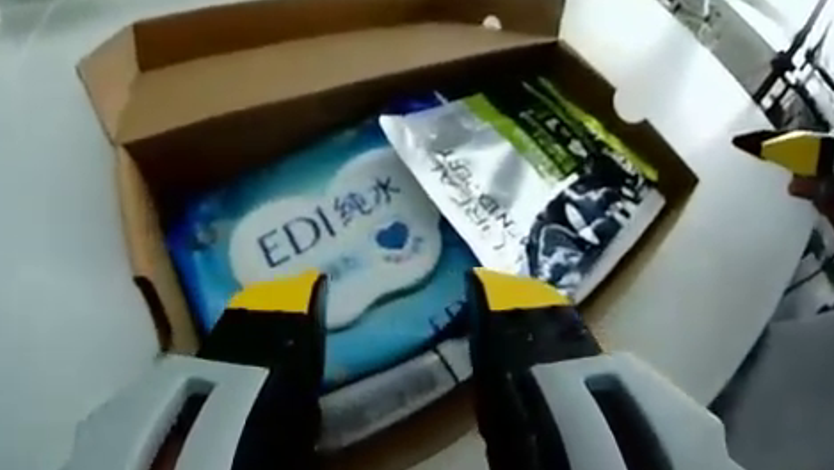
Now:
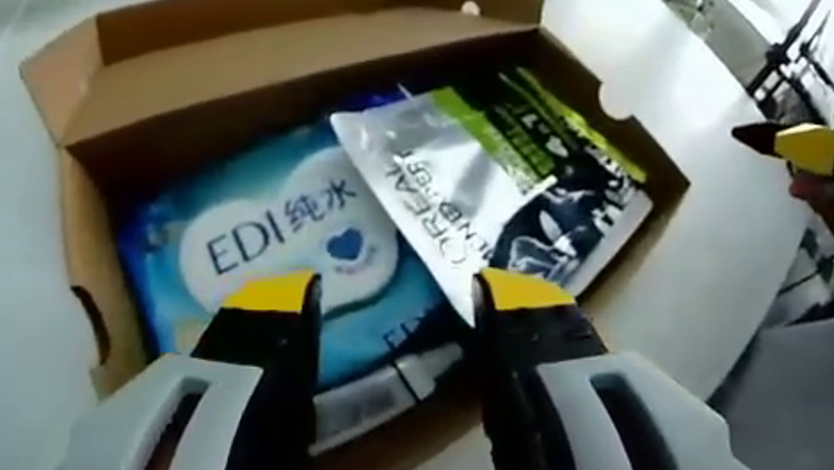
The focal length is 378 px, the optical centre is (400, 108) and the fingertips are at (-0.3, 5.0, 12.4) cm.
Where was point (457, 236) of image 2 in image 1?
[496, 224]
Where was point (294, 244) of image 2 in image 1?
[344, 237]
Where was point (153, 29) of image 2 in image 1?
[192, 38]
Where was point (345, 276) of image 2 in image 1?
[393, 265]
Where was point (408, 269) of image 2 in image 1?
[451, 256]
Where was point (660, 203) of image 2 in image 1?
[671, 200]
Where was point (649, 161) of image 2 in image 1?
[661, 160]
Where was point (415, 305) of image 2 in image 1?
[458, 289]
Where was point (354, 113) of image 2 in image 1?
[398, 116]
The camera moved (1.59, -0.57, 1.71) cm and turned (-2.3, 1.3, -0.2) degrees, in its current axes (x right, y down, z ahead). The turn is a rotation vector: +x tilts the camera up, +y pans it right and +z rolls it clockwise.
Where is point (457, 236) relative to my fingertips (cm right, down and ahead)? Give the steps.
In image 1: (496, 224)
Lens distortion: too large to triangulate
Estimated depth ≈ 14.4 cm
Right of the camera ≈ 2.3 cm
Down from the camera ≈ 5.1 cm
Offset = (right, down, depth) - fingertips = (2.3, 5.1, 14.4) - (-0.3, 5.0, 12.4) = (2.6, 0.1, 2.0) cm
Would closing now pinch that exact spot? no
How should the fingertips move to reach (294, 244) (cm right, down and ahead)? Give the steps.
In image 1: (344, 237)
Lens distortion: too large to triangulate
Estimated depth ≈ 14.9 cm
Right of the camera ≈ -4.5 cm
Down from the camera ≈ 5.8 cm
Offset = (right, down, depth) - fingertips = (-4.5, 5.8, 14.9) - (-0.3, 5.0, 12.4) = (-4.2, 0.8, 2.5) cm
Would closing now pinch that exact spot? no
